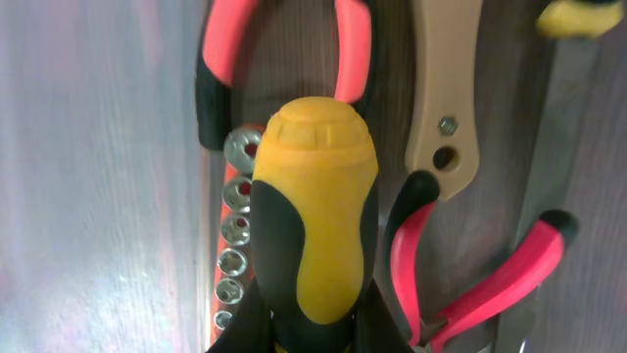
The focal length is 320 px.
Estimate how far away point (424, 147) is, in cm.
12.6
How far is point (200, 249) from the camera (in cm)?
14.8
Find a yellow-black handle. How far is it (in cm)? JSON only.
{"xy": [314, 217], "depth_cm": 6.5}
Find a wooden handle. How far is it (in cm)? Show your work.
Position in the image: (443, 150)
Edges: (414, 99), (473, 100)
Size in pixels = √((473 - 414)² + (100 - 99)²) = 59 px
Physical size ≈ 2.4 cm
Distance from the camera = focal length · physical size / size in pixels = 320 · 2.4 / 59 = 13.0 cm
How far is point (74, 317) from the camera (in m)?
0.152
